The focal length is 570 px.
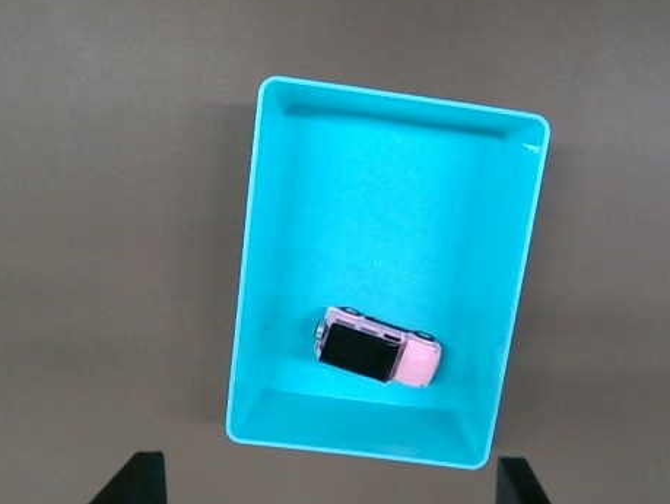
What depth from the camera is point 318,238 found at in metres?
0.574

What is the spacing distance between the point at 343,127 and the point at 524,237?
0.675 ft

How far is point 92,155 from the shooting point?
0.570m

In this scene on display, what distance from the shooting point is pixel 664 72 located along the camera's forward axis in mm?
533

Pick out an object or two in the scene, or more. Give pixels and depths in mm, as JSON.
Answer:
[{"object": "bin", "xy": [383, 174], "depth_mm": 561}]

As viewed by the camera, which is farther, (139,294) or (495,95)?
(139,294)

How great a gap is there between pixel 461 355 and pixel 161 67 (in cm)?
41.3

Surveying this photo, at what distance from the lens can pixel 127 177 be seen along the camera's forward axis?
572 mm

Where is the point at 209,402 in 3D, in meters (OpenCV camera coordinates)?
(-0.133, 0.160, 0.607)

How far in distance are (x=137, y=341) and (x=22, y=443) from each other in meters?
0.175

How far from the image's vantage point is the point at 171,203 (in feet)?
1.885

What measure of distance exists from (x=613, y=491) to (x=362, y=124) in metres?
0.488

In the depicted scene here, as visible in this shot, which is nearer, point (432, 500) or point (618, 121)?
point (618, 121)

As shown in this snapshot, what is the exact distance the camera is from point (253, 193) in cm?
47.3

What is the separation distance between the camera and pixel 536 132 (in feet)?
1.533

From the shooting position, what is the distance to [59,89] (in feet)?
1.839

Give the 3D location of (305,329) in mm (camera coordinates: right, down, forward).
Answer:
(-30, 81, 590)
